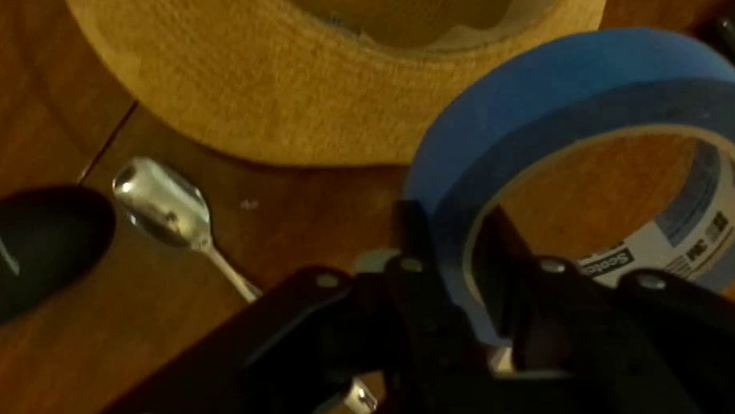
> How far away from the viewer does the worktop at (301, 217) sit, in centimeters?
36.8 cm
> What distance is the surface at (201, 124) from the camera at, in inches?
10.7 in
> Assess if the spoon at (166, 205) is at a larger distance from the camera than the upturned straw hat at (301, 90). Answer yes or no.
yes
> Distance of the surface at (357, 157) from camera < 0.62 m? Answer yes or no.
yes
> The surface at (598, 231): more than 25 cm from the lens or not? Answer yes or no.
yes
